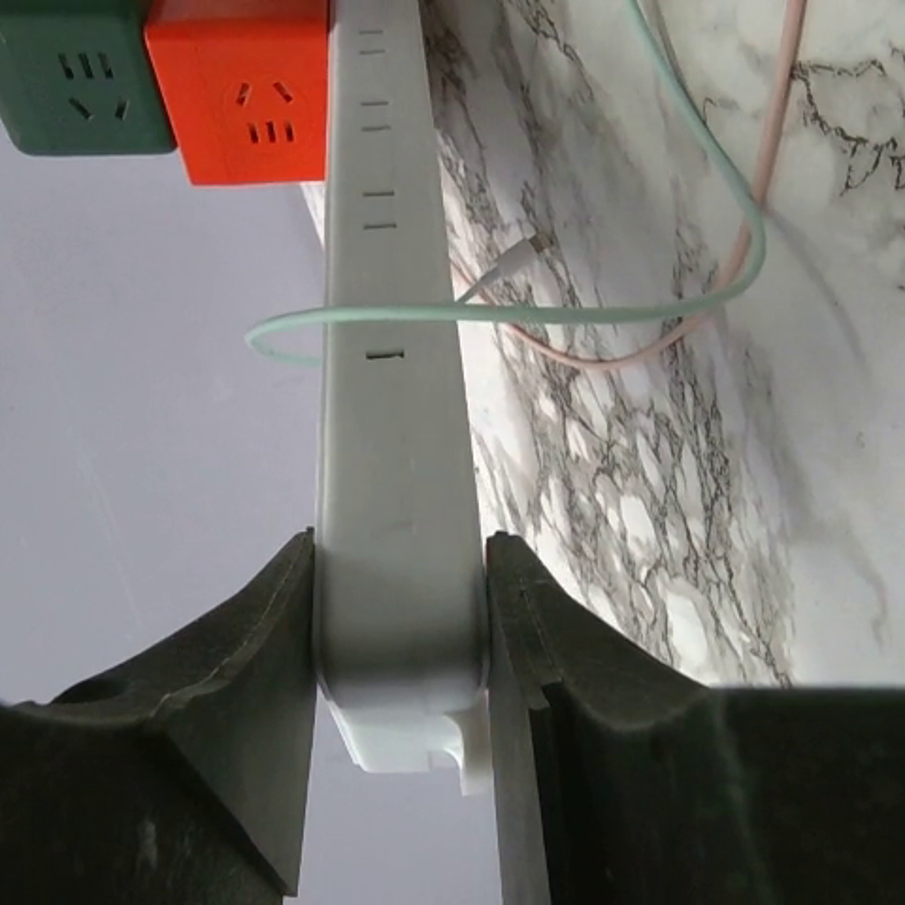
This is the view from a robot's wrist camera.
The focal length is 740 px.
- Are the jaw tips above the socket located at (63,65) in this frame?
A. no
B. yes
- A
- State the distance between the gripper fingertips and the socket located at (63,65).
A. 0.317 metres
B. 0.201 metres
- B
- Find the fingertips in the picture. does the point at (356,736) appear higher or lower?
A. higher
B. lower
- B
